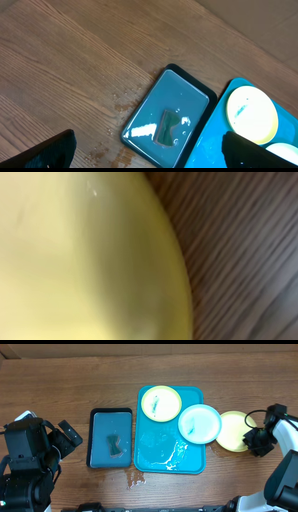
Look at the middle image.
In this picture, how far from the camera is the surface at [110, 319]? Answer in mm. 124
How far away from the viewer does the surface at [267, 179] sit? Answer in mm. 98
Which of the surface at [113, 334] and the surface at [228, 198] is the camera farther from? surface at [113, 334]
